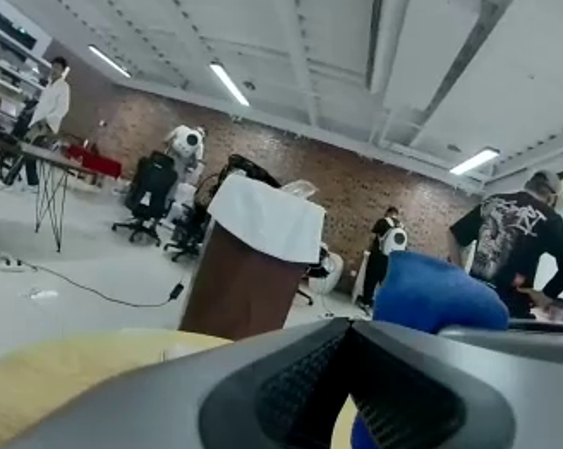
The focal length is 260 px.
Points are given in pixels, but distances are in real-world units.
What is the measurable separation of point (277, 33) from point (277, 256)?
2935 millimetres

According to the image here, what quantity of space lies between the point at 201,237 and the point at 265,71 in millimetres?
2660

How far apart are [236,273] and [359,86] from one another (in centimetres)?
313.6

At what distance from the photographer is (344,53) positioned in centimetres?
255.4

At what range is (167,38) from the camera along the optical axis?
359.0cm

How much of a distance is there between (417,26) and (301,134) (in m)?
3.329

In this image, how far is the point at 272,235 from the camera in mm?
960

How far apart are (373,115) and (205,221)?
2923 mm

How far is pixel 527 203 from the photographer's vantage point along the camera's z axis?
2.809 ft

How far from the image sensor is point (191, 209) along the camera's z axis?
3.217 metres

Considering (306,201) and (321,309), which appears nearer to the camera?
(306,201)

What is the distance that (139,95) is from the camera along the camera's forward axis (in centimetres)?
538.0

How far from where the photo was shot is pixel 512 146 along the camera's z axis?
8.477 feet

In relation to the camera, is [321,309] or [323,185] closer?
[321,309]

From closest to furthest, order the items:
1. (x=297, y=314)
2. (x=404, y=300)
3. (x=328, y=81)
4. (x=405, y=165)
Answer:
(x=404, y=300) < (x=297, y=314) < (x=328, y=81) < (x=405, y=165)

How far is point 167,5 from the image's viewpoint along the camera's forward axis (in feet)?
8.651

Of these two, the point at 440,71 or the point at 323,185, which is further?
the point at 323,185

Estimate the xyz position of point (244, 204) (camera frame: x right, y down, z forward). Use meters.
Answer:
(-0.133, -0.070, 0.944)

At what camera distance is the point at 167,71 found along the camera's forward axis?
4.796 metres

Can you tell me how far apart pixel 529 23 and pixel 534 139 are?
6.252 ft

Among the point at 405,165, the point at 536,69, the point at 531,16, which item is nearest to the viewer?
the point at 531,16

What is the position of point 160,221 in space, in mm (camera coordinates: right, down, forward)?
(-1911, -19, 4092)

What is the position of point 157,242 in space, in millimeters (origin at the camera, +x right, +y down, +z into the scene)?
(-1670, 256, 3480)
